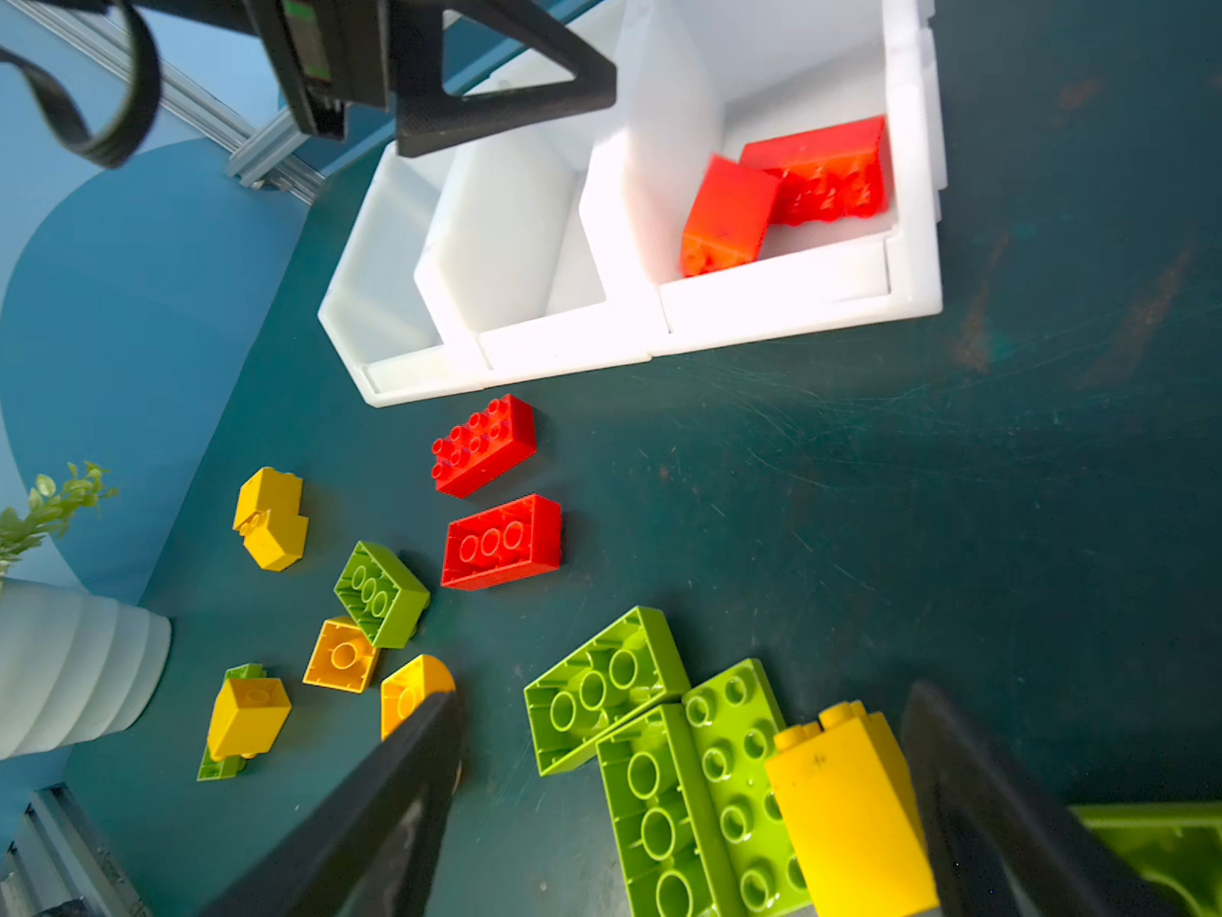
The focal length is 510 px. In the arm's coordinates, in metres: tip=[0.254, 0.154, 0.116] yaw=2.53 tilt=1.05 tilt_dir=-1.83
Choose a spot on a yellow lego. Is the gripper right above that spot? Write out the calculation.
Yellow lego: at (848, 811)
Spot straight below the gripper: (810, 713)
Gap right in the picture ≈ 0.012 m
Gap up in the picture ≈ -0.022 m
Picture right, in the arm's axes = (cos(yaw), sin(yaw)) = (cos(2.53), sin(2.53)) = (-0.819, 0.574)
Picture up, in the arm's axes = (-sin(yaw), cos(yaw)) = (-0.574, -0.819)
Move = gap right × picture right + gap up × picture up = 0.012 × (-0.819, 0.574) + (-0.022) × (-0.574, -0.819) = (0.003, 0.025) m
New position = tip + move = (0.254, 0.154) + (0.003, 0.025) = (0.257, 0.179) m
Length of the move = √(0.003² + 0.025²) = 0.025 m
Lined up (within 0.02 m)? 0.025 ≥ 0.02, so no
